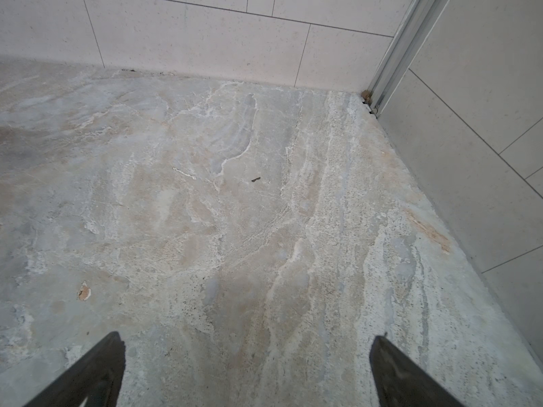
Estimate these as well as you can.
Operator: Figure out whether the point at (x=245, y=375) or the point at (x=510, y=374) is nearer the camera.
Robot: The point at (x=245, y=375)
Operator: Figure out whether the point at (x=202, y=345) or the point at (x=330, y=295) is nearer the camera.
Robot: The point at (x=202, y=345)
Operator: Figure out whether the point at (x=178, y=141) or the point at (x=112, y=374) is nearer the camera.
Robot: The point at (x=112, y=374)
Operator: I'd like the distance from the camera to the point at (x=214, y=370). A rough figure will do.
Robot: About 139 mm
